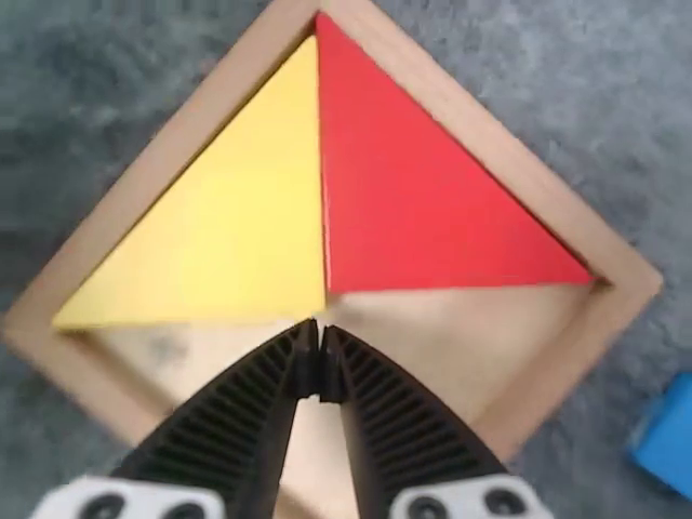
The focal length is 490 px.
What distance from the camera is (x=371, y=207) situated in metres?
0.124

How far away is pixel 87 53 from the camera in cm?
12.6

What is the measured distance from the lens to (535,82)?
131mm

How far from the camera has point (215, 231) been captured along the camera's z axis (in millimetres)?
123

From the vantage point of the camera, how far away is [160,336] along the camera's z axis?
130mm

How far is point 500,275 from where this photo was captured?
0.127 meters

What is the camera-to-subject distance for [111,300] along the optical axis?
0.405 feet

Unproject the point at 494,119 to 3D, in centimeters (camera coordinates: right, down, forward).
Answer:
(3.6, -3.6, 12.6)

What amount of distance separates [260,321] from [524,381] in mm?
72

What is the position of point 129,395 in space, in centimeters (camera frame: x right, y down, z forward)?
(-5.9, 3.5, 12.7)

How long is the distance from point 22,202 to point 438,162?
10.9 centimetres

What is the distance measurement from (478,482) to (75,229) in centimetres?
11.5

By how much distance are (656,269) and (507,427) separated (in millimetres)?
60

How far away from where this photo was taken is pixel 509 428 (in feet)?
0.423

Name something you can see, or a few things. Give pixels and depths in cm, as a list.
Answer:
- red triangle (417,200): 12.5 cm
- yellow triangle (227,207): 12.3 cm
